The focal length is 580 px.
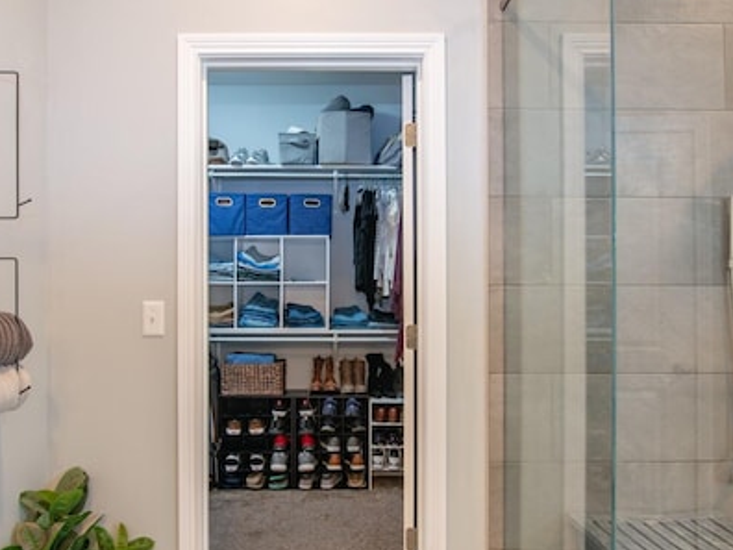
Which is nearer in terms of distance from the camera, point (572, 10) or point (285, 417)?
point (572, 10)

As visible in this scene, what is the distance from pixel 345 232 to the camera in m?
3.88

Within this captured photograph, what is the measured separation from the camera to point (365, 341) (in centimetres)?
377

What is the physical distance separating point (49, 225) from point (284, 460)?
2176mm

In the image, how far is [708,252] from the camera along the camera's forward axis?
1.66m

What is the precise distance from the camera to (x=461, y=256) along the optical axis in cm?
193

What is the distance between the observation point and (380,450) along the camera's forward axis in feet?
11.7

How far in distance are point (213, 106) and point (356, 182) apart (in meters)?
1.09

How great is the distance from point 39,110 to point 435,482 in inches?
69.1

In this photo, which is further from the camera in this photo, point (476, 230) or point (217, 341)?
point (217, 341)

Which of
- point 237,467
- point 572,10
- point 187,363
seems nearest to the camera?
point 572,10

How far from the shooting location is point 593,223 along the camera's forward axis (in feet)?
4.50

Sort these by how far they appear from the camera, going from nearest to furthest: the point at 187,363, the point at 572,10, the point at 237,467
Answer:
the point at 572,10
the point at 187,363
the point at 237,467

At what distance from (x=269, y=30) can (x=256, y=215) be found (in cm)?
175

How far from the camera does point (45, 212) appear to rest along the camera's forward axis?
1.85 metres

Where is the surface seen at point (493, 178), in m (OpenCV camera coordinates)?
(0.42, -0.31, 1.93)

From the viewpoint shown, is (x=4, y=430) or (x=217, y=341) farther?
(x=217, y=341)

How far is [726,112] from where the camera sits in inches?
66.0

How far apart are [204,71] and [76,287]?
837 millimetres

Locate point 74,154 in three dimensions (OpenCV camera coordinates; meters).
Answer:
(-0.96, -0.39, 1.88)

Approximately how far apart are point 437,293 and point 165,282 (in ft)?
2.94

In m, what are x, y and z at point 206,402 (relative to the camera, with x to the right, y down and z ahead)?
(-0.54, 0.43, 1.90)

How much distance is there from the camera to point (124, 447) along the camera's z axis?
185cm
